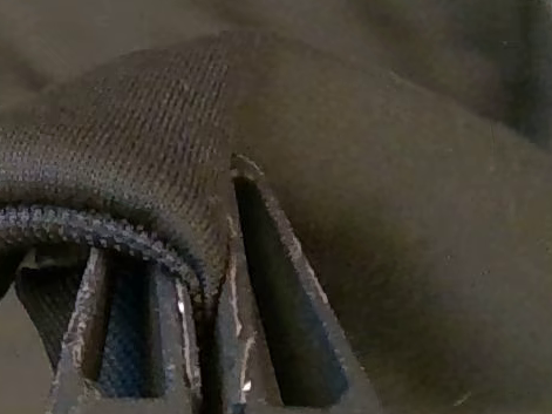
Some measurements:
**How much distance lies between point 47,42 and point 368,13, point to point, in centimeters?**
About 12.7 centimeters

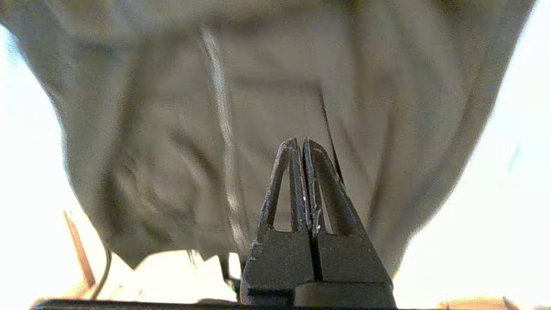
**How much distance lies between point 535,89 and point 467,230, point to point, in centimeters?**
About 14.0 centimeters

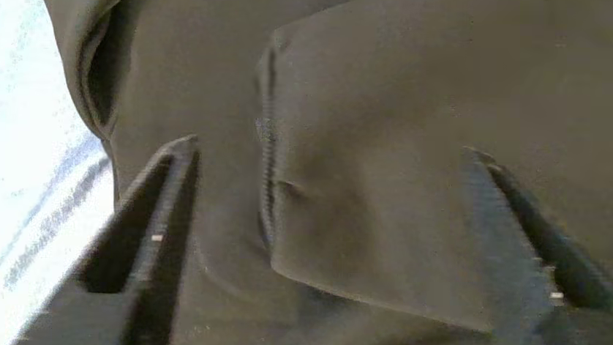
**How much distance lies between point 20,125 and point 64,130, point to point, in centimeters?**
About 5.3 centimeters

